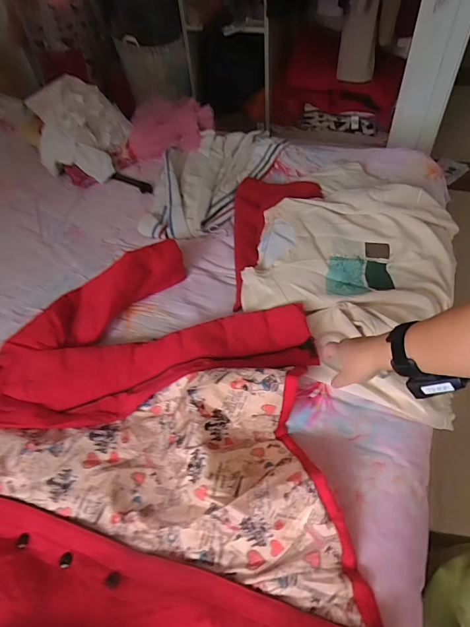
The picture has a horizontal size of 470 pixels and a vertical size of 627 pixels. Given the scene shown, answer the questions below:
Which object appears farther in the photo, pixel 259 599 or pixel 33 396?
pixel 33 396

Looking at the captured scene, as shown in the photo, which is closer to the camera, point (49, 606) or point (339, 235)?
point (49, 606)

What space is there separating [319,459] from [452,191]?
1.77 meters

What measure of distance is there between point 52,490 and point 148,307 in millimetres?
438

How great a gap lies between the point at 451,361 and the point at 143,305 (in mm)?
704

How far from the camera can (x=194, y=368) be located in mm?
738

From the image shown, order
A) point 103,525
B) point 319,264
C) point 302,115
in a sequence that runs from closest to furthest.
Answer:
1. point 103,525
2. point 319,264
3. point 302,115

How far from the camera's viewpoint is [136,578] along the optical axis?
1.899 feet

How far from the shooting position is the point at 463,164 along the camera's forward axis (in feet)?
6.90

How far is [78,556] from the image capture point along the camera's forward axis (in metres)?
0.61

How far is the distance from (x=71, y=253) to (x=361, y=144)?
5.425 ft

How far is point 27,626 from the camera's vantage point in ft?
1.78

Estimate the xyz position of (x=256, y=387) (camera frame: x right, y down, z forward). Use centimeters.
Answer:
(3.8, 13.1, 68.2)

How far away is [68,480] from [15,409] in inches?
7.70

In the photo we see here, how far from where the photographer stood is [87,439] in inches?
28.10

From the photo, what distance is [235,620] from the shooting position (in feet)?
1.75

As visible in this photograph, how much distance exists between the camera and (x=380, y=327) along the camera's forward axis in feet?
2.77

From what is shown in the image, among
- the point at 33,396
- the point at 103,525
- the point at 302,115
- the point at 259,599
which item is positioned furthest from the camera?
the point at 302,115

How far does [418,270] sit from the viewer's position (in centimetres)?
97.4

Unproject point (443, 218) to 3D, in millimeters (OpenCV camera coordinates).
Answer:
(579, -265, 1078)

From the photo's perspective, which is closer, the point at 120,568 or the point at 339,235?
the point at 120,568

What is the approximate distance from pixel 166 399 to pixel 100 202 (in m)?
0.73

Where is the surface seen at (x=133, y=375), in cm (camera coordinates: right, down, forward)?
(-20.6, 12.7, 78.8)
